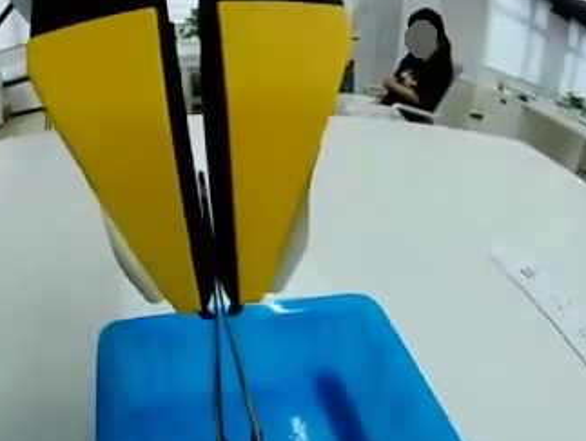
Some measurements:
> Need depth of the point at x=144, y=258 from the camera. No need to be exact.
about 5 centimeters
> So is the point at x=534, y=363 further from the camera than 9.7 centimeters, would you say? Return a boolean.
true
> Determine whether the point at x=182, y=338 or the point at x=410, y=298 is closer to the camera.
the point at x=182, y=338
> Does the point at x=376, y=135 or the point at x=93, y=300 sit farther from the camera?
the point at x=376, y=135
